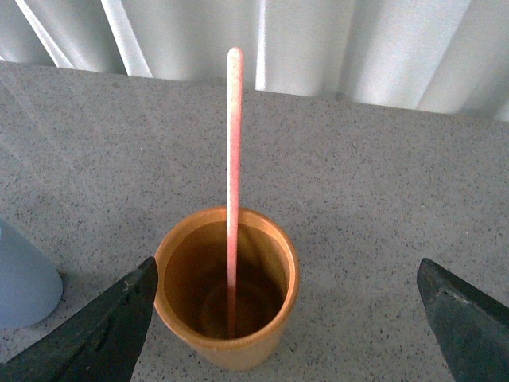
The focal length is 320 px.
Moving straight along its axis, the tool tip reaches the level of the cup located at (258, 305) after 114mm.
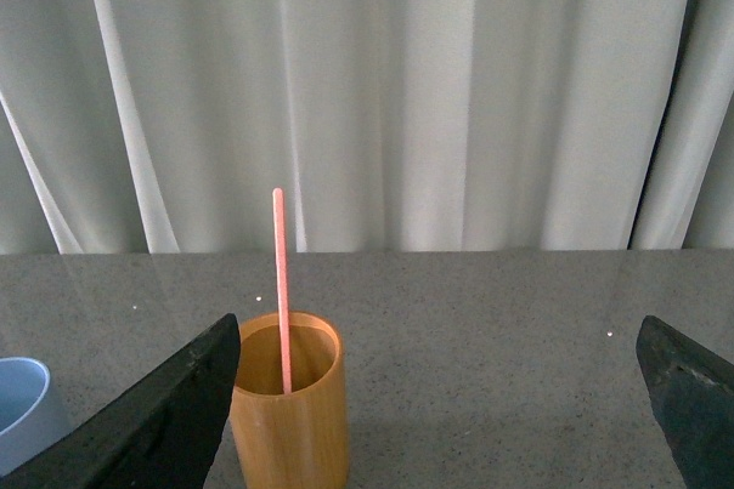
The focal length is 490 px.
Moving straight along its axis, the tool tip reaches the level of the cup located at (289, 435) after 114mm.
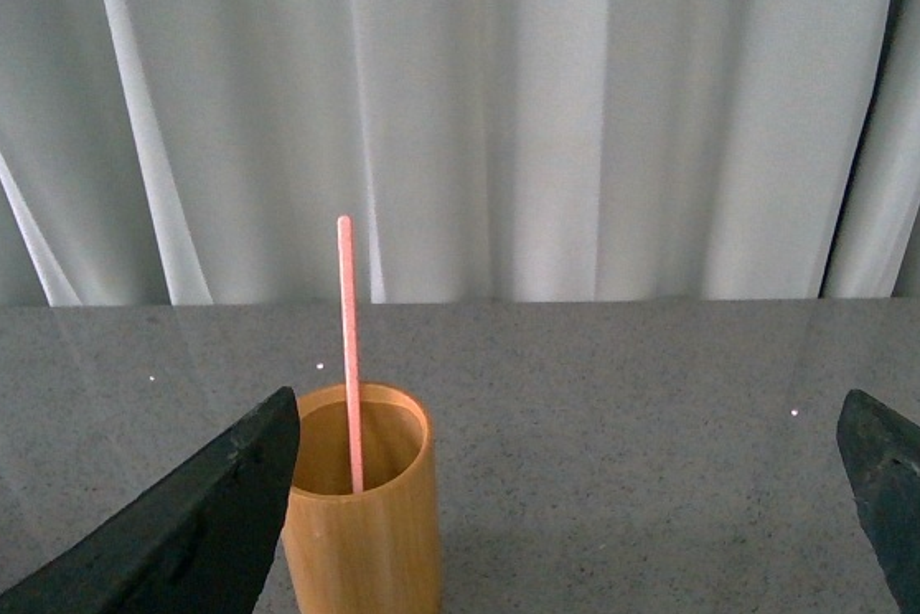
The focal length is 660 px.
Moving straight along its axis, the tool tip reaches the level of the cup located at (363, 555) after 116mm.
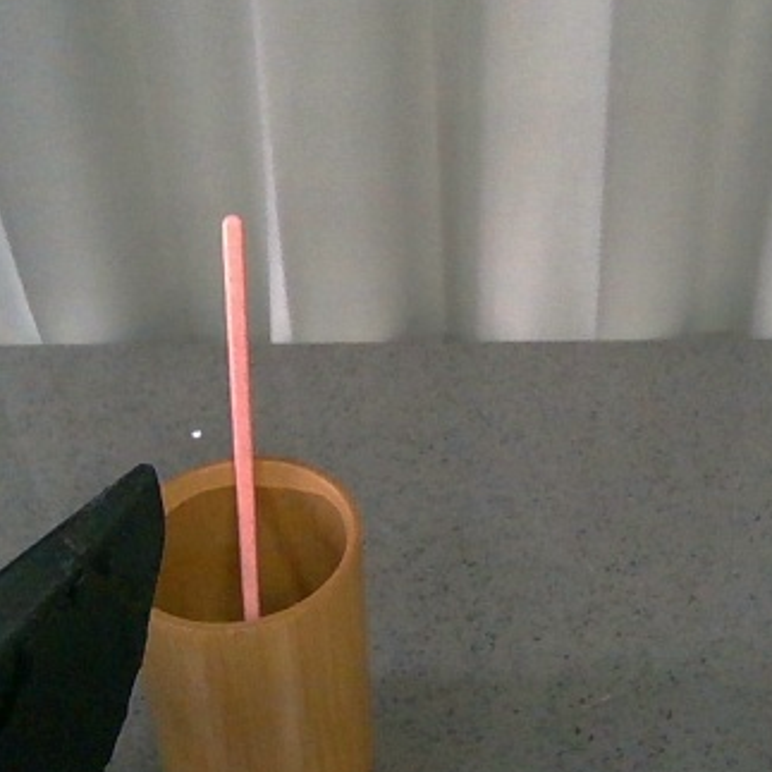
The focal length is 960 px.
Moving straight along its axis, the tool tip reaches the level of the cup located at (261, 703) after 115mm.
